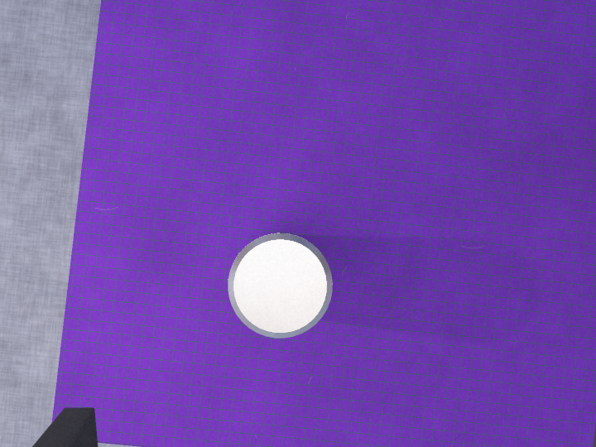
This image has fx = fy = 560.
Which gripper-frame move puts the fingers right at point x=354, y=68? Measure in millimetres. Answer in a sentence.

Using the gripper's own axes, the move from the fingertips to point x=354, y=68 is 42 millimeters right, 92 millimeters up and 396 millimeters forward.

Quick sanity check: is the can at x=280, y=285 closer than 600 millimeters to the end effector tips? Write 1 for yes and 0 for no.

1

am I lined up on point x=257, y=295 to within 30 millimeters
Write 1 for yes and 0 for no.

0

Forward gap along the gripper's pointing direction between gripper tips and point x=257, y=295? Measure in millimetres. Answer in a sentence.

To be level with point x=257, y=295, the gripper must still advance 233 millimeters.

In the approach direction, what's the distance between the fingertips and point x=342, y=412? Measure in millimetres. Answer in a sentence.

The approach depth from the fingertips to point x=342, y=412 is about 327 millimeters.

